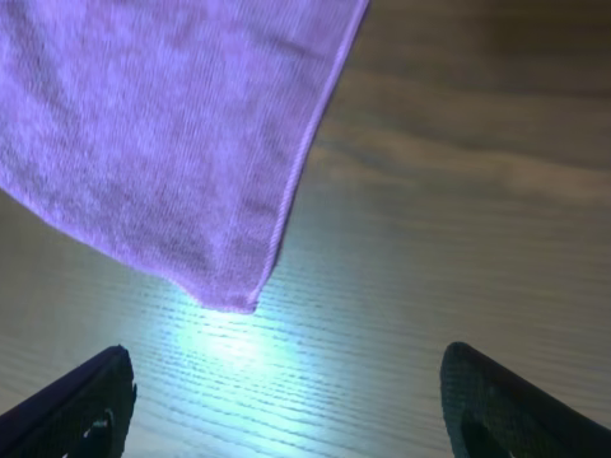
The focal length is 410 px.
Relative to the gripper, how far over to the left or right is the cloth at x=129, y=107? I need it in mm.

82 millimeters to the left

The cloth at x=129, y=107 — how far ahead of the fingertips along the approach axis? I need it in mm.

156 millimeters

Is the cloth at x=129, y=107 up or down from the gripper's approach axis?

up

